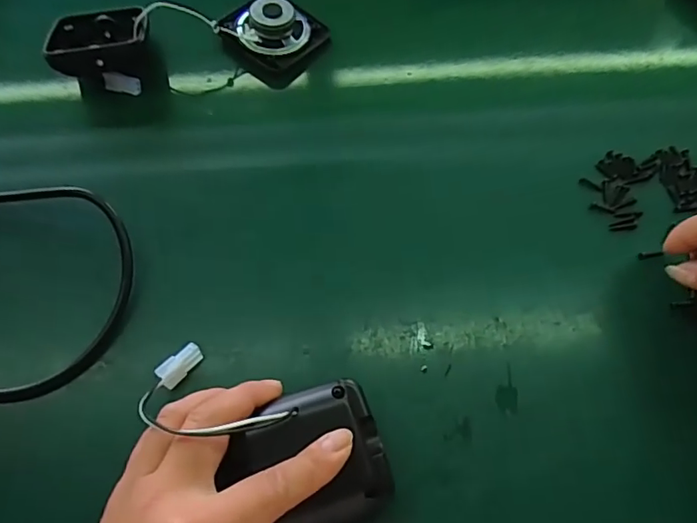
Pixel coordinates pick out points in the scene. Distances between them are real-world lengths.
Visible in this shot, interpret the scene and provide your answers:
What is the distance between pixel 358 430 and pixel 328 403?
0.019m

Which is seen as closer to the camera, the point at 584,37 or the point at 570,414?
the point at 570,414

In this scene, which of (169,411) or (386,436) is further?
(386,436)

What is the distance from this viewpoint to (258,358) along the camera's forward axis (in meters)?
0.293

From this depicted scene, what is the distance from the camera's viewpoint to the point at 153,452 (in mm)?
235

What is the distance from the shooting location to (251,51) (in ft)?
1.300

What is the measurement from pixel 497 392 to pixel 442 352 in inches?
1.43

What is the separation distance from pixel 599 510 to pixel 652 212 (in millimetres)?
187

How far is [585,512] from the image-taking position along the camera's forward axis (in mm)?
264

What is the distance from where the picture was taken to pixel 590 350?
0.976 feet

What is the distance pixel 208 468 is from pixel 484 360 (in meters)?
0.157

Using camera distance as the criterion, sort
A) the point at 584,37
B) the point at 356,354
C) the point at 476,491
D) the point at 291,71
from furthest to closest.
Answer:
the point at 584,37, the point at 291,71, the point at 356,354, the point at 476,491

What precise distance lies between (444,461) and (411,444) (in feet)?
0.061

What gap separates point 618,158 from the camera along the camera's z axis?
0.356 metres

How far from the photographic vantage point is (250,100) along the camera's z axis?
405 millimetres

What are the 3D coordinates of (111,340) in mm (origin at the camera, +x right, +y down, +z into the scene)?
(-132, 44, 295)

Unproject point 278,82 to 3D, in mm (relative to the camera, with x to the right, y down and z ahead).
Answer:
(-53, -137, 401)

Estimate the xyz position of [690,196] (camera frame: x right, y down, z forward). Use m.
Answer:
(0.226, -0.043, 0.343)

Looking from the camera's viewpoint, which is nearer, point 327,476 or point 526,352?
point 327,476

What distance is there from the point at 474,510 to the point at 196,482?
0.137 m

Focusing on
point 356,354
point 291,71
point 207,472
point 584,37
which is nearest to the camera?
point 207,472

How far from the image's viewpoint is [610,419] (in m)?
0.285

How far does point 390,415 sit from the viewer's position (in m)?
0.281
